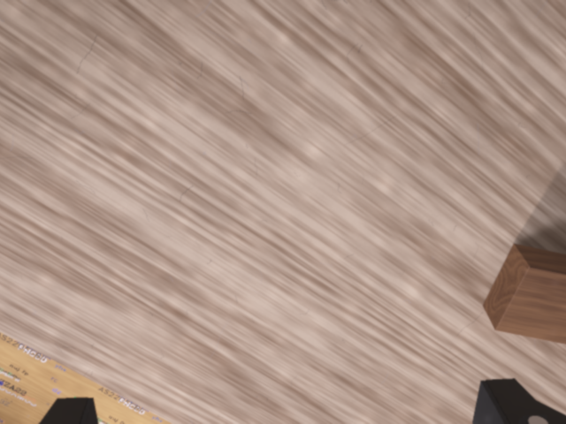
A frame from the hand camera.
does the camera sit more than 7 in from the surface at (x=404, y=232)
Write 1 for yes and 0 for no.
1
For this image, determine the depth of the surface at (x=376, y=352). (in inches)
12.3
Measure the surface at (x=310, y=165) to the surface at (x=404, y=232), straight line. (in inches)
2.3
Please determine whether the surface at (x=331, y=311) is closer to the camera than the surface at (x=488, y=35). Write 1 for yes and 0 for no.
0
